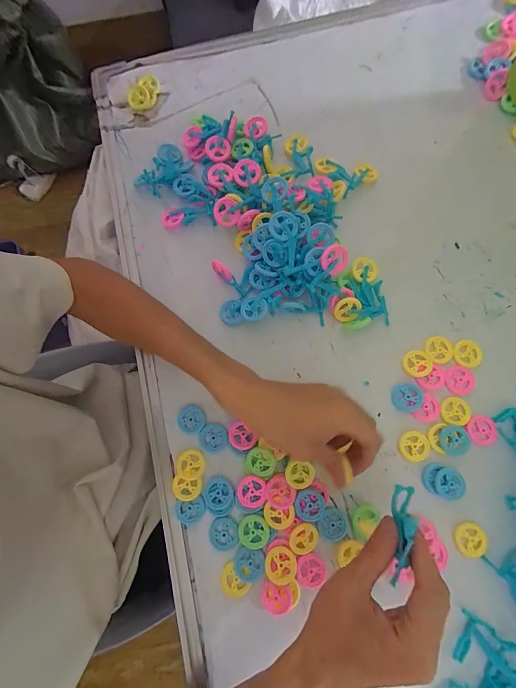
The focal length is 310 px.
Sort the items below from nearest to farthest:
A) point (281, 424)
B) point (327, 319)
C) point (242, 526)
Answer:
point (281, 424) → point (242, 526) → point (327, 319)

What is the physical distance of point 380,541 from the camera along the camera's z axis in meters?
0.23

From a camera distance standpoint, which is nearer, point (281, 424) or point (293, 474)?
point (281, 424)

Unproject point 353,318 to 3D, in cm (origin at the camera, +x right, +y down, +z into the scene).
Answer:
(10.6, -2.8, 34.3)

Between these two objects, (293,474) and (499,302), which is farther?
(499,302)

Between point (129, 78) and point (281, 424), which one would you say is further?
point (129, 78)

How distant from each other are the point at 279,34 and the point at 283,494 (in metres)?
0.60

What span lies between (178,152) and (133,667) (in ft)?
3.43

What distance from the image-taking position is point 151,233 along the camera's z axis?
378mm

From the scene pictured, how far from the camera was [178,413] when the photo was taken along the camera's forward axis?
332mm

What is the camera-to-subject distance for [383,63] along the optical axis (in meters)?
0.42

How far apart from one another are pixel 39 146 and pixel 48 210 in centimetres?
22.1

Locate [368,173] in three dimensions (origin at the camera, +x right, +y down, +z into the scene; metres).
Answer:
(0.135, -0.210, 0.380)

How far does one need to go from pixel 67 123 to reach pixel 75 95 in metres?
0.11

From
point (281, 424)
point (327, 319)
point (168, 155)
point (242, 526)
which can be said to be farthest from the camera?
point (168, 155)

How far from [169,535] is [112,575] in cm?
8.4

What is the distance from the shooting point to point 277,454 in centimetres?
31.6

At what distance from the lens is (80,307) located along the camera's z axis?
12.29 inches

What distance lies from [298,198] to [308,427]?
24.3 centimetres

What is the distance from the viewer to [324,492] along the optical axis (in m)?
0.31

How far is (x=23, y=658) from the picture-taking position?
0.844ft

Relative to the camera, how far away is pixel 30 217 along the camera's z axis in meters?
1.12

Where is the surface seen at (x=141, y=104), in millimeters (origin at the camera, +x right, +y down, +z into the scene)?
(-159, -325, 421)
